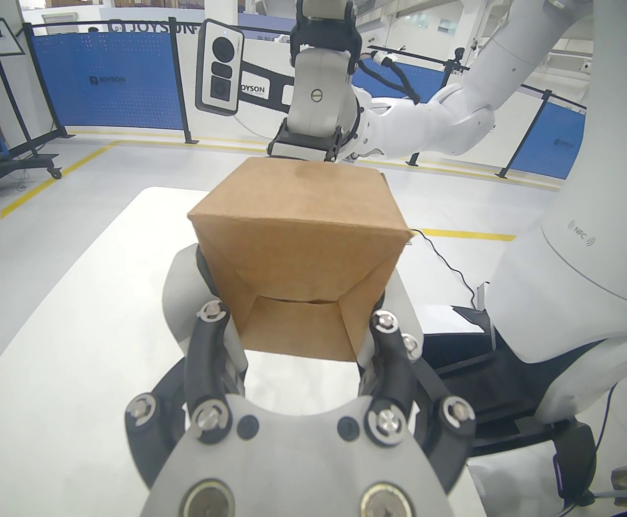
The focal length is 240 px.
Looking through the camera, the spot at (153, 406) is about 7.1cm away.
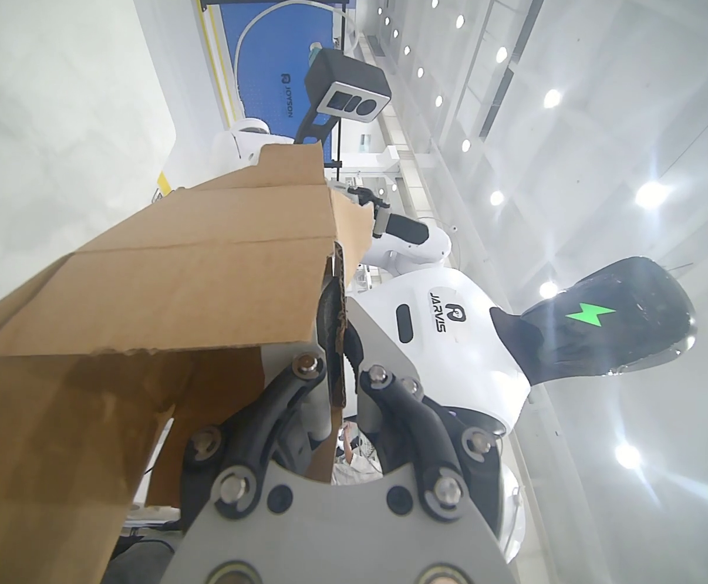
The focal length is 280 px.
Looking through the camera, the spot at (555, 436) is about 384.1cm away.
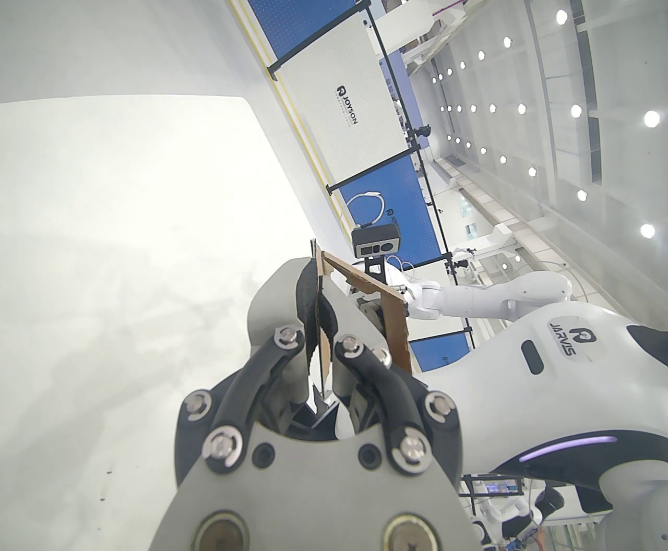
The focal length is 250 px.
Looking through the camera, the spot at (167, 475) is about 26.0cm away.
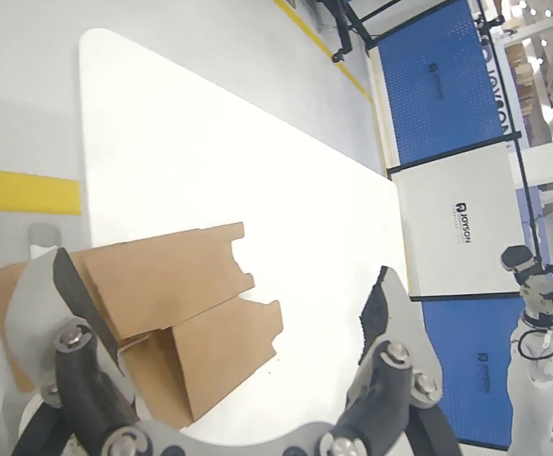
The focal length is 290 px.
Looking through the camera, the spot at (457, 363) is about 296.2cm away.
